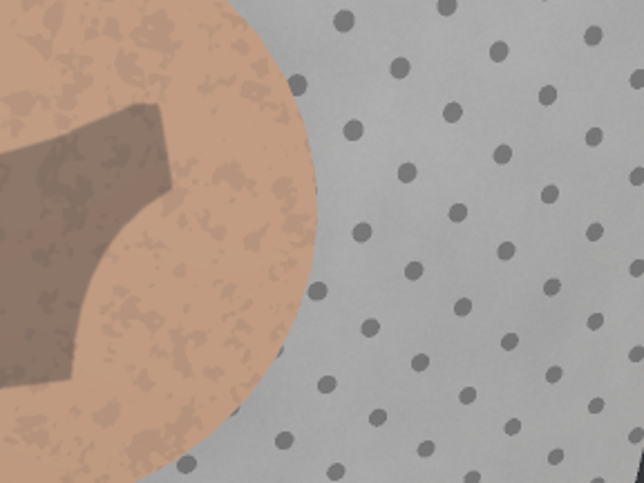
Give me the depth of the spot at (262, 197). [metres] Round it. about 0.19 m
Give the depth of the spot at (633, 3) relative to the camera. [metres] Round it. about 0.21 m
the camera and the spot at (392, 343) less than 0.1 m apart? nope
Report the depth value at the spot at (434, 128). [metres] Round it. about 0.20 m
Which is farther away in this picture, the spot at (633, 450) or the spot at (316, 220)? the spot at (633, 450)
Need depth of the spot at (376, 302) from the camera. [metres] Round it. about 0.21 m
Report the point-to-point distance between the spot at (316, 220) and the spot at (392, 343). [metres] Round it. about 0.03 m
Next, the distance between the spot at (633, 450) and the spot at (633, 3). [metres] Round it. about 0.10 m
